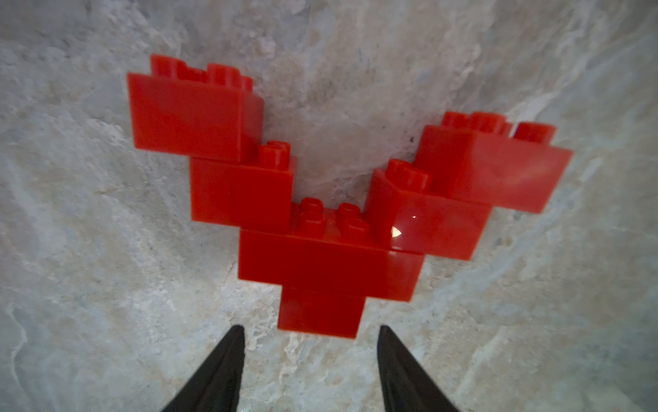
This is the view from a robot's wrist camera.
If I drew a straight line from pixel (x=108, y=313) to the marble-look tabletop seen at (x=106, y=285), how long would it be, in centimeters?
2 cm
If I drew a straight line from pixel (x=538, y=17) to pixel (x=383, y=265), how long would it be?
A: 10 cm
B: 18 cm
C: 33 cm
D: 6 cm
A
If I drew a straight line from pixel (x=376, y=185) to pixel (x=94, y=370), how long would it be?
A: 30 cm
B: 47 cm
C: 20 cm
C
